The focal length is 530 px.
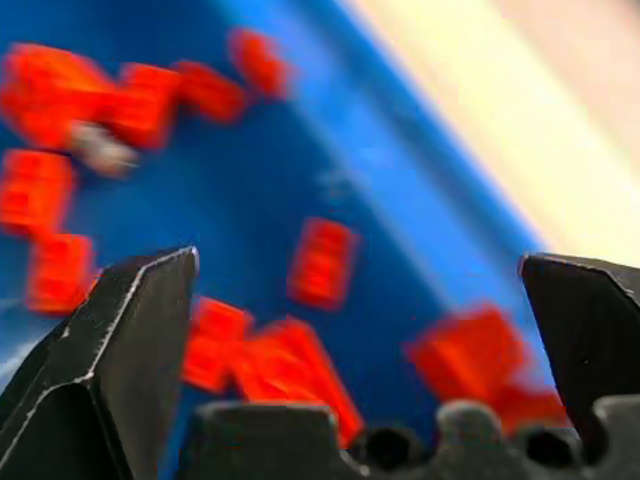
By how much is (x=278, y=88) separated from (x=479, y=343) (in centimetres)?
14.3

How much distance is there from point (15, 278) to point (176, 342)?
152mm

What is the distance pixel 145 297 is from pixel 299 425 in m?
0.033

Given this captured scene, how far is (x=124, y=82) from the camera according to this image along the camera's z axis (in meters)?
0.247

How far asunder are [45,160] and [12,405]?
0.176 meters

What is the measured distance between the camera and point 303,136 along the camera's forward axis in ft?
0.804

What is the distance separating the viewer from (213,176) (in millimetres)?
234

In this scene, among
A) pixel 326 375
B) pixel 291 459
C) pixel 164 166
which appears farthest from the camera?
pixel 164 166

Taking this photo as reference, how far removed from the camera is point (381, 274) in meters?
0.224

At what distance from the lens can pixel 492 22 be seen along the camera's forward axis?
28.2cm

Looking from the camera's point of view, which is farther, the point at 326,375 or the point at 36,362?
the point at 326,375

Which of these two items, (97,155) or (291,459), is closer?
(291,459)

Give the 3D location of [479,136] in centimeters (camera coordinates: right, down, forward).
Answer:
(7.3, -4.7, 24.3)

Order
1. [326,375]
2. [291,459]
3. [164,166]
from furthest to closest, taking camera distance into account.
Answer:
1. [164,166]
2. [326,375]
3. [291,459]

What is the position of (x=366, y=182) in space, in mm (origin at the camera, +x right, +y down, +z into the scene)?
(21, -26, 239)

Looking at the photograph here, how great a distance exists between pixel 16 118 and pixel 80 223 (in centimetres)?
5.0

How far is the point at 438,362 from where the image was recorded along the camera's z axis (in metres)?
0.190

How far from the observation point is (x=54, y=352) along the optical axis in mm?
63

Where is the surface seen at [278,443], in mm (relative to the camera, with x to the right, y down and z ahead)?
(-4, 20, 51)

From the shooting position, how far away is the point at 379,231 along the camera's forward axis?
0.232 meters

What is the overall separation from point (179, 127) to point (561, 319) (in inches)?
7.63

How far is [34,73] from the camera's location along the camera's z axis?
21.2 cm
